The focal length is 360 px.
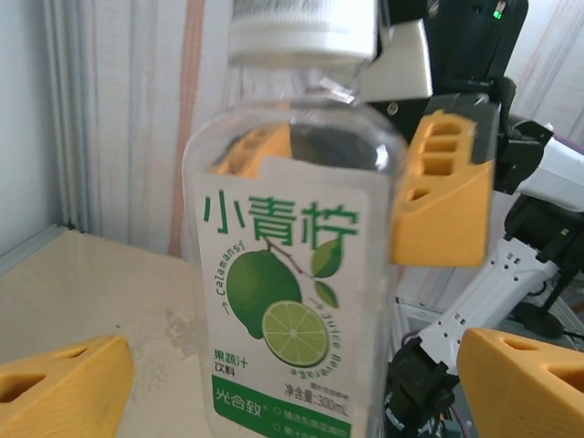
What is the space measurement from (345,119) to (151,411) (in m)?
0.546

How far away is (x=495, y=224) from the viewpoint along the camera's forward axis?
68.7cm

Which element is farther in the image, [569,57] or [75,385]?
[569,57]

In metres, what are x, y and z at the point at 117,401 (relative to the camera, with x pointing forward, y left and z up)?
(0.088, 0.043, -0.046)

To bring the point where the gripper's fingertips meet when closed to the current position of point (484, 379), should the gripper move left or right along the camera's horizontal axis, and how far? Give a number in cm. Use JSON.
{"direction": "right", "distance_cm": 4.5}

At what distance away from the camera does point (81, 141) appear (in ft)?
2.543

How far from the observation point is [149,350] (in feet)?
1.896

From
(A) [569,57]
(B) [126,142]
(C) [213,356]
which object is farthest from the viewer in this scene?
(B) [126,142]

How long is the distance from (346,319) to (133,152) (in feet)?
2.581

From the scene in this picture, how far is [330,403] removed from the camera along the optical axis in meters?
0.105

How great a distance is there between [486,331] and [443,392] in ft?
1.566

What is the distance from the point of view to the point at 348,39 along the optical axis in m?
0.084

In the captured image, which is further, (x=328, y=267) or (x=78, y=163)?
(x=78, y=163)

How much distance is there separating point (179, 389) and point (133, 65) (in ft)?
1.967

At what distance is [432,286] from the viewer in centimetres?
82.4

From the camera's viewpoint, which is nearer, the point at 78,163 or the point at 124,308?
the point at 124,308

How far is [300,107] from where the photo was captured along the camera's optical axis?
90 millimetres

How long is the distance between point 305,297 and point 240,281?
0.067ft

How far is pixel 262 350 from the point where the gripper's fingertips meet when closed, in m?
0.019

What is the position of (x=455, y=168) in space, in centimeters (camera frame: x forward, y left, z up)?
(11.0, -5.2, 1.5)

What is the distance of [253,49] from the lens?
8.6 cm

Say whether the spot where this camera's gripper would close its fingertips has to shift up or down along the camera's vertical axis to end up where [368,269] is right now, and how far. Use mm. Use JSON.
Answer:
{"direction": "up", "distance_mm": 21}

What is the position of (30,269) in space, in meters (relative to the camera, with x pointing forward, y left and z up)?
(0.676, 0.495, -0.102)

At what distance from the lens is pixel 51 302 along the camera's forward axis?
2.031ft

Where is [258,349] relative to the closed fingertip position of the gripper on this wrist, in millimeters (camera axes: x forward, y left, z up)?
(16, 10, -7)

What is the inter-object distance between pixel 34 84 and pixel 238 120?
86.1 cm

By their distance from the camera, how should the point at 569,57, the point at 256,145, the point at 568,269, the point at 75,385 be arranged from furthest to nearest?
1. the point at 569,57
2. the point at 568,269
3. the point at 256,145
4. the point at 75,385
